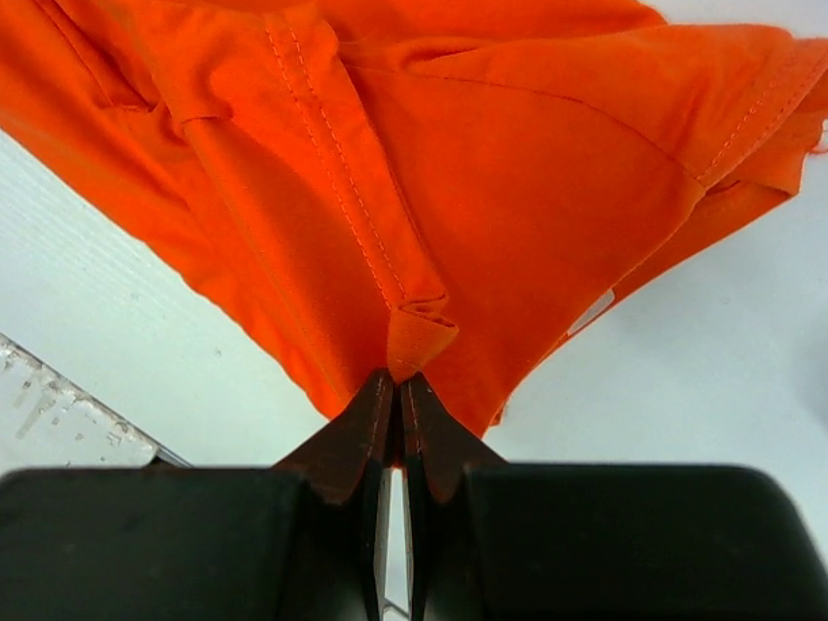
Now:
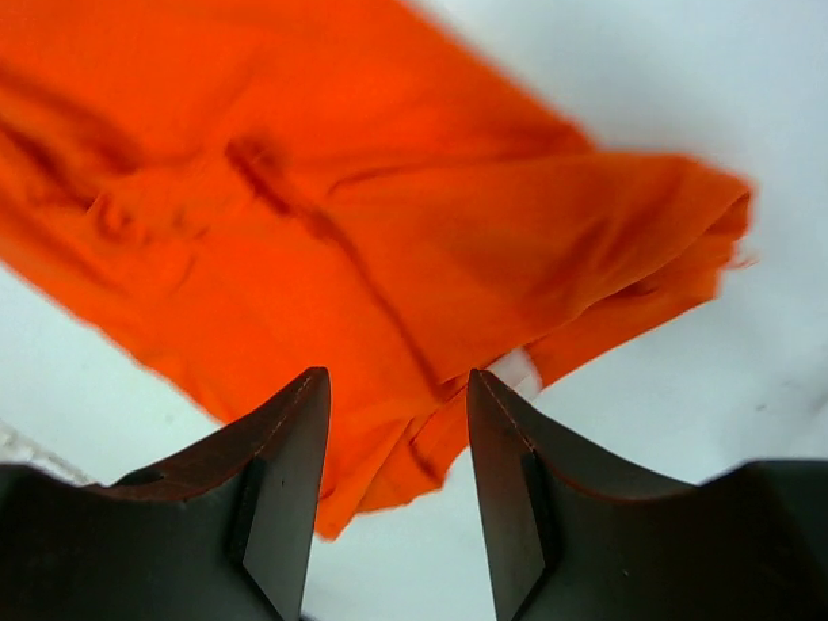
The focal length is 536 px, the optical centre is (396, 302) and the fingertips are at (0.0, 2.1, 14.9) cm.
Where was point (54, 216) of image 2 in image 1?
[120, 119]
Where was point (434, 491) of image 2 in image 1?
[495, 426]
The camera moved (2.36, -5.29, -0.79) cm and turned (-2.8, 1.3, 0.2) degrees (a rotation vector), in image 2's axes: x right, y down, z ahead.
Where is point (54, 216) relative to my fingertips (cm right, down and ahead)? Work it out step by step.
Match in image 1: (120, 119)
Lens distortion: small
Corrected for the turn = (120, 119) rotated by (2.8, -1.3, -0.2) degrees = (98, 88)
Shift in y = 88 - 216 = -128 px
Pixels from centre = 88 - 302 = -214 px
Depth = (focal length × move down - pixels from centre × move ahead) / shift = (536 × (-5.29) - (-214) × (-0.79)) / (-128) = (-2835.44 - 169.06) / (-128) = -3004.5 / (-128) = 23.5 cm
Right of the camera ≈ -15.2 cm
Down from the camera ≈ -3.8 cm
Offset = (right, down, depth) - fingertips = (-15.2, -3.8, 23.5) - (0.0, 2.1, 14.9) = (-15.2, -5.9, 8.6) cm
Would the fingertips close on that exact spot? no
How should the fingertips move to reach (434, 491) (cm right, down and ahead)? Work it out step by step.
Match in image 1: (495, 426)
Lens distortion: small
Corrected for the turn = (495, 426) rotated by (2.8, -1.3, -0.2) degrees = (482, 398)
Shift in y = 398 - 491 = -93 px
Pixels from centre = 398 - 302 = 96 px
Depth = (focal length × move down - pixels from centre × move ahead) / shift = (536 × (-5.29) - 96 × (-0.79)) / (-93) = (-2835.44 - (-75.84)) / (-93) = -2759.6 / (-93) = 29.7 cm
Right of the camera = (x - centre x) × depth / focal length = (434 - 396) × 29.7 / 536 = 2.1 cm
Down from the camera = (y - centre y) × depth / focal length = (491 - 302) × 29.7 / 536 = 10.5 cm
Offset = (right, down, depth) - fingertips = (2.1, 10.5, 29.7) - (0.0, 2.1, 14.9) = (2.1, 8.4, 14.8) cm
Would the fingertips close on that exact spot? no
